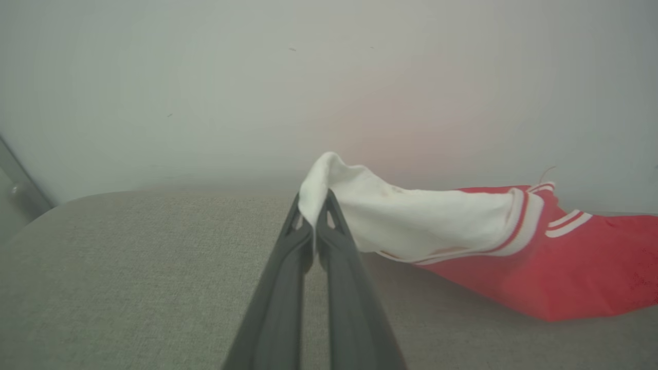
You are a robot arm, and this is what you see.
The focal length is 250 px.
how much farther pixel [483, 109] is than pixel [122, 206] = 10cm
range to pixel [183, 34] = 38cm
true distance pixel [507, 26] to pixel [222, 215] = 48cm
